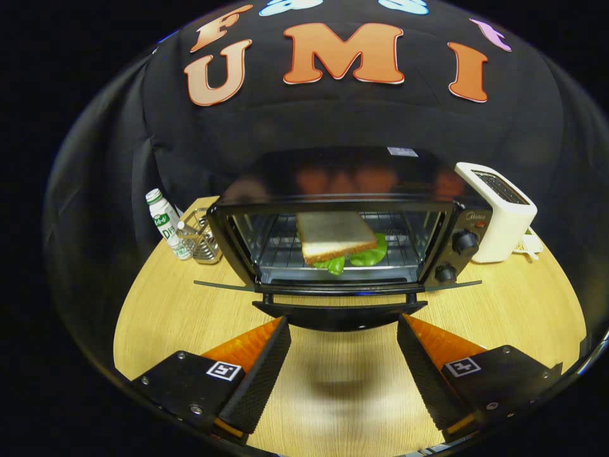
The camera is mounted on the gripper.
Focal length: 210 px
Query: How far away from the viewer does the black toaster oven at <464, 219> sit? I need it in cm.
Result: 17.4 centimetres.
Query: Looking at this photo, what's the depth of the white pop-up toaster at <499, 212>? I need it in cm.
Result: 22.0 centimetres.
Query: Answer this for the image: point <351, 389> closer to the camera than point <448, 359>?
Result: No.
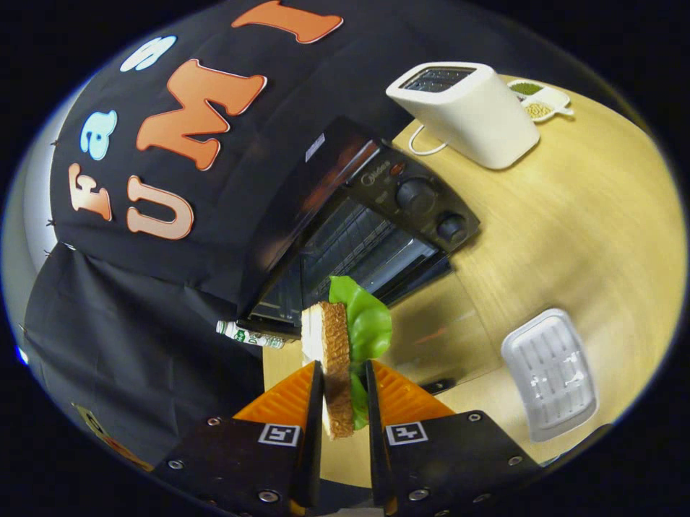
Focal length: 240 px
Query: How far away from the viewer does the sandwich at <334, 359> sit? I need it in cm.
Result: 12.3 centimetres.
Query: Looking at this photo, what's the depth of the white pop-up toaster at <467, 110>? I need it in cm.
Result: 17.5 centimetres.
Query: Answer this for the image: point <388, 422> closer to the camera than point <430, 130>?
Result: Yes.
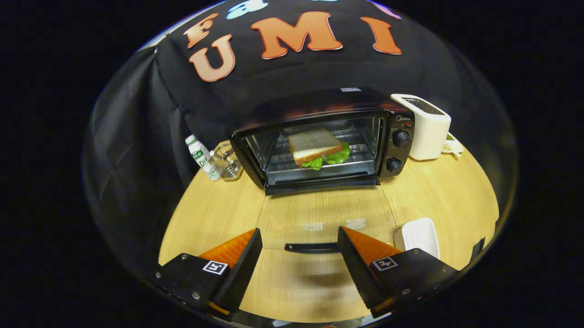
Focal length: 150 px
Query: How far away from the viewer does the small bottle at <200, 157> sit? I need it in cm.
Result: 38.0 centimetres.
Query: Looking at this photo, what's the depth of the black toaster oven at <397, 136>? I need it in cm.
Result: 20.5 centimetres.
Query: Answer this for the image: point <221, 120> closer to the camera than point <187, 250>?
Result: No.
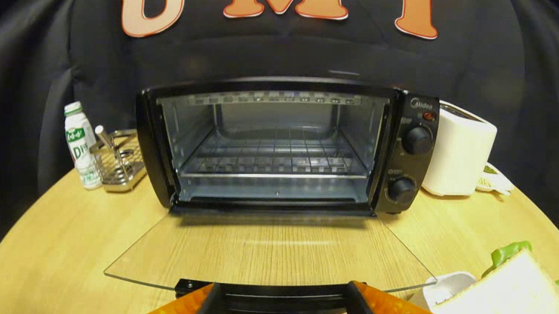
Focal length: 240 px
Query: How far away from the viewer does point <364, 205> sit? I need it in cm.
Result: 28.1 centimetres.
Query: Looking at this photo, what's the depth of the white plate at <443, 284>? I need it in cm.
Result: 15.3 centimetres.
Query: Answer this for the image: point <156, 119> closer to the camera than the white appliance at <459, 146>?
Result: Yes.
